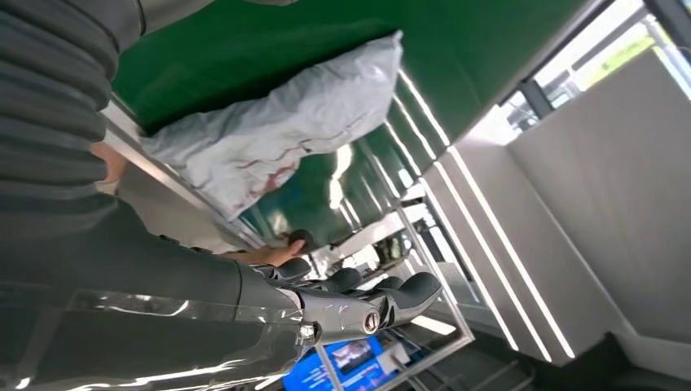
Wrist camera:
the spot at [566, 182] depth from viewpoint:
2890 millimeters
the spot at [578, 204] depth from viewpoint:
2869 millimeters
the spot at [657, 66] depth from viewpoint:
1966 millimeters
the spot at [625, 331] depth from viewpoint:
2916 millimeters
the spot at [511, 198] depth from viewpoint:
3325 millimeters
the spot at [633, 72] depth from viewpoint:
2081 millimeters
